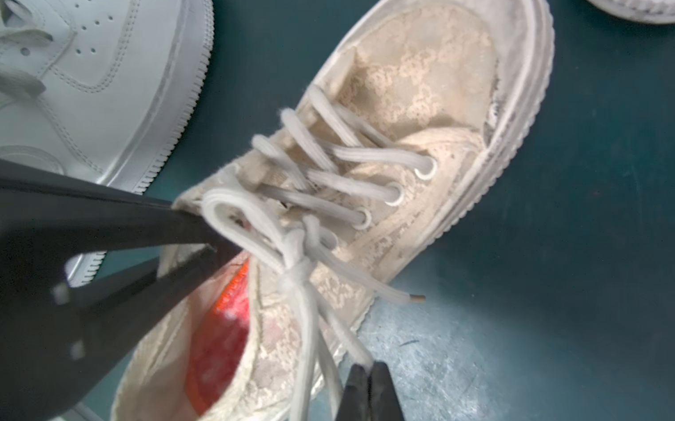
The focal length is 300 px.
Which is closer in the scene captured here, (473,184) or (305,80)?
(473,184)

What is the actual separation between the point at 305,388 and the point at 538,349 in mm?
125

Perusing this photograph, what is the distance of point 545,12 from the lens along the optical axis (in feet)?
0.346

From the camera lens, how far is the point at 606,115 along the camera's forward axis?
0.142m

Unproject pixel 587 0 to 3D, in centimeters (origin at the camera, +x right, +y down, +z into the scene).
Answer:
(13.0, -10.2, 14.8)

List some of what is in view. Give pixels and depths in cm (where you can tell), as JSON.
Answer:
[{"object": "red orange-edged insole", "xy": [220, 343], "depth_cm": 13.0}, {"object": "beige lace-fabric sneaker", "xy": [413, 90]}]

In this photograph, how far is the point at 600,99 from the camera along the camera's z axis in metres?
0.143

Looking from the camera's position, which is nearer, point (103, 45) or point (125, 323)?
point (125, 323)

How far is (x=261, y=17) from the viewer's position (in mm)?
212

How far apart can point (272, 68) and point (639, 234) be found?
0.226m

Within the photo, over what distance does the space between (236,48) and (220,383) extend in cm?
19.8

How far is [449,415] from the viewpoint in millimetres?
159

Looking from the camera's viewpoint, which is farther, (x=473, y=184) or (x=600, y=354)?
(x=600, y=354)

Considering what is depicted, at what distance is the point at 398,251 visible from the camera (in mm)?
122

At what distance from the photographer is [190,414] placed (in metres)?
0.125

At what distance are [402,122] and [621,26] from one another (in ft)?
0.398

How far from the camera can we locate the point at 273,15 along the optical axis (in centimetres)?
20.9

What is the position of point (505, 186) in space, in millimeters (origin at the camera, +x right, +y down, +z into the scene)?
(91, -12, 156)
